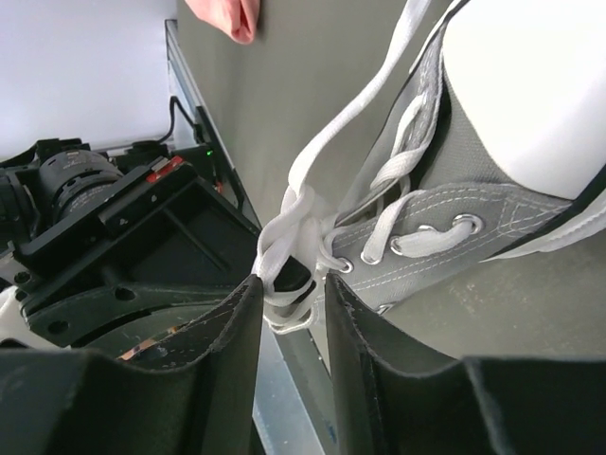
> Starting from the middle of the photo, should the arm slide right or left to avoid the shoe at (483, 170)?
left
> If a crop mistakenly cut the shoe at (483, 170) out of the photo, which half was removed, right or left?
right
